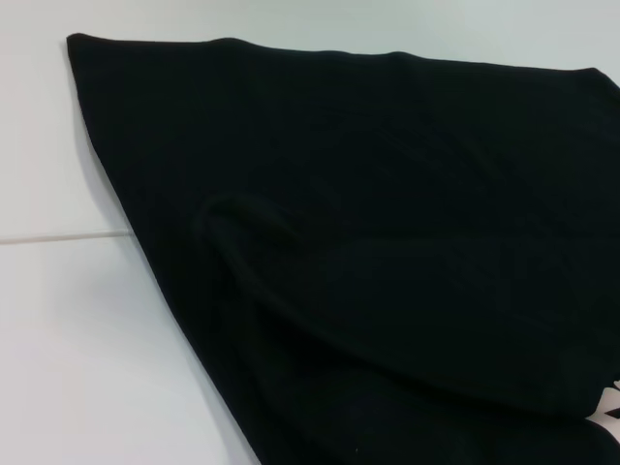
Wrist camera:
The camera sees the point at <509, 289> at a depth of 0.325 meters.
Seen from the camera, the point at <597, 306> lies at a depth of 0.335 meters.
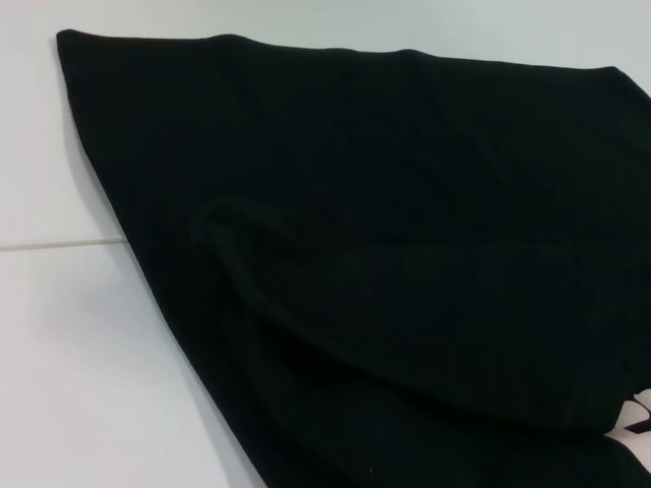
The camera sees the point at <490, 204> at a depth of 0.388 meters.
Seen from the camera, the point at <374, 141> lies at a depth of 0.411 meters.
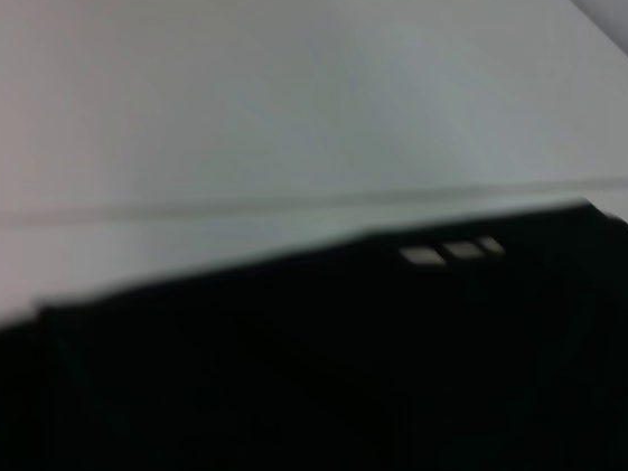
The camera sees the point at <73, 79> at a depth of 0.404 meters.
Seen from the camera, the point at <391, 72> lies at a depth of 0.585 meters.
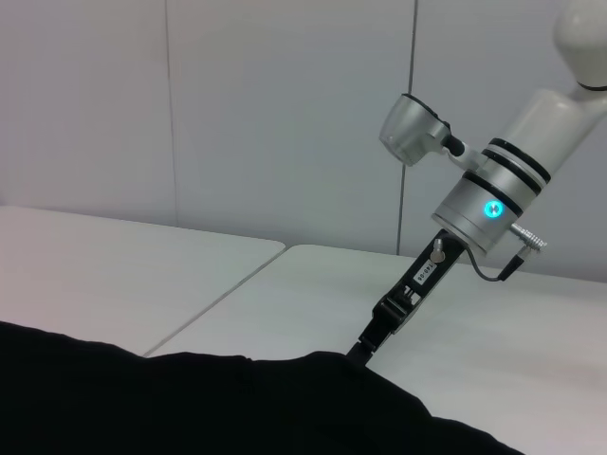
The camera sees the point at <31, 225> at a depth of 0.948 meters.
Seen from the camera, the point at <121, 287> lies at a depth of 0.708 meters.
